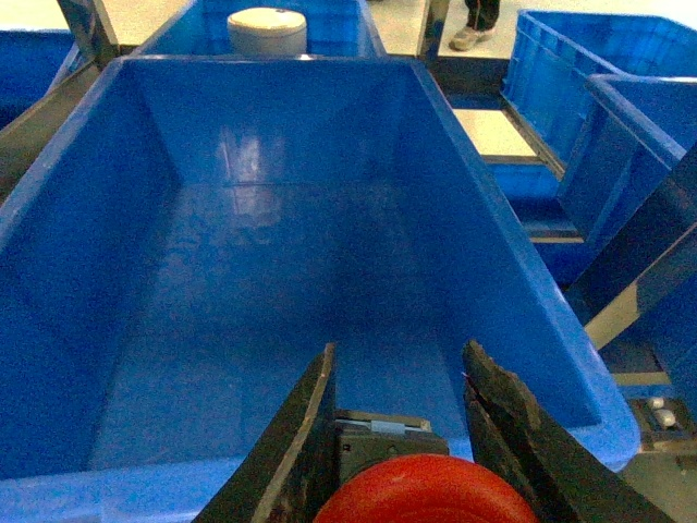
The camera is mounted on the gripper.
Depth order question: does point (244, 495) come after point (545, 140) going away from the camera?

no

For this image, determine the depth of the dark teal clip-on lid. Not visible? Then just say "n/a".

n/a

